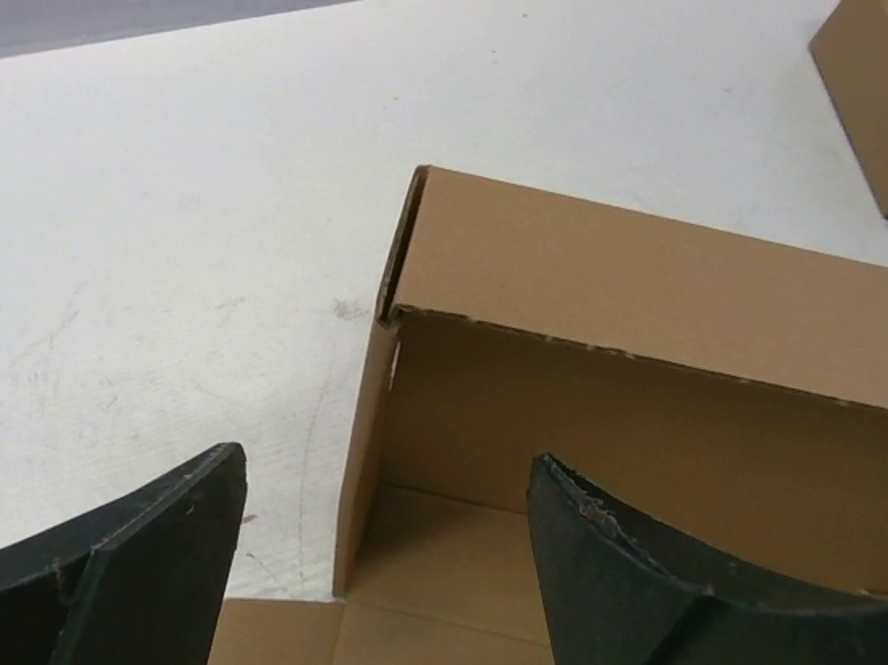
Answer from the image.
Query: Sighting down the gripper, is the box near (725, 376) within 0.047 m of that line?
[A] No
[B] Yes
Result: A
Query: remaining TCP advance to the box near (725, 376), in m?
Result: 0.011 m
